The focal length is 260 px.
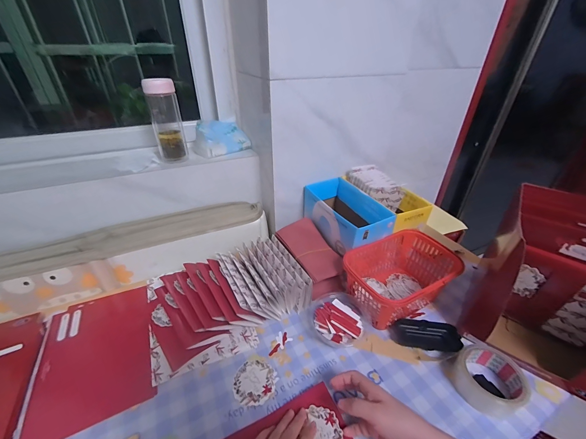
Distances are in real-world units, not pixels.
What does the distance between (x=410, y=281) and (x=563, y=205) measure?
11.84 inches

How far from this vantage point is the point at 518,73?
1.093 meters

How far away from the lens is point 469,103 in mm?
962

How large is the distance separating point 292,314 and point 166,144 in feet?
1.625

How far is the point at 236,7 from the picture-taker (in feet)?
2.065

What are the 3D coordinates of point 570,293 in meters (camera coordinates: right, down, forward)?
(0.455, 0.121, 0.432)

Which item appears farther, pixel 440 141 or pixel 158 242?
pixel 440 141

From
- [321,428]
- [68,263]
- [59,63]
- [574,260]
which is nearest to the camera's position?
[321,428]

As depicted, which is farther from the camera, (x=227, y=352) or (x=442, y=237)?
(x=442, y=237)

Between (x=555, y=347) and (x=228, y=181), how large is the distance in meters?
0.786

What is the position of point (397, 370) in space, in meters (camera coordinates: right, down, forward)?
(0.180, 0.259, 0.453)

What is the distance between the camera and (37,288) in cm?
53.4

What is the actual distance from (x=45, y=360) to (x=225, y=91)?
69.4 centimetres

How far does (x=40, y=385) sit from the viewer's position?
427 millimetres

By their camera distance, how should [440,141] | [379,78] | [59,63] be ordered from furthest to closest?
[440,141] → [59,63] → [379,78]

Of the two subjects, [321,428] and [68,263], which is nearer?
[321,428]

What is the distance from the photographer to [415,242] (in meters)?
0.614

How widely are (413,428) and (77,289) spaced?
67.1 cm

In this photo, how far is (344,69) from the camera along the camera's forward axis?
22.92 inches

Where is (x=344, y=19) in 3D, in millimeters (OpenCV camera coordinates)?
(105, -410, 538)

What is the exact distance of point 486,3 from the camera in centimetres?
76.8

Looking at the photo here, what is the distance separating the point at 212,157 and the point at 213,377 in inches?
19.24

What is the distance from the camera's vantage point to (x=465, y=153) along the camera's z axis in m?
1.304
